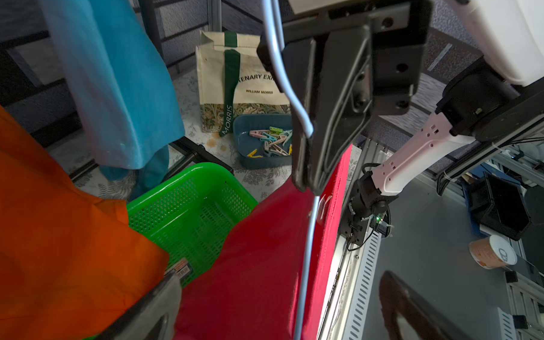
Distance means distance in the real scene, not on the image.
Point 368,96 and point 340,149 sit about 3.9 centimetres from each other.
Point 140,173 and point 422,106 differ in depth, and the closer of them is point 140,173.
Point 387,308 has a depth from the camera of 8.7 centimetres.
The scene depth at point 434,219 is 64.4 centimetres.
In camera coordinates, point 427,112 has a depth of 62.7 centimetres.
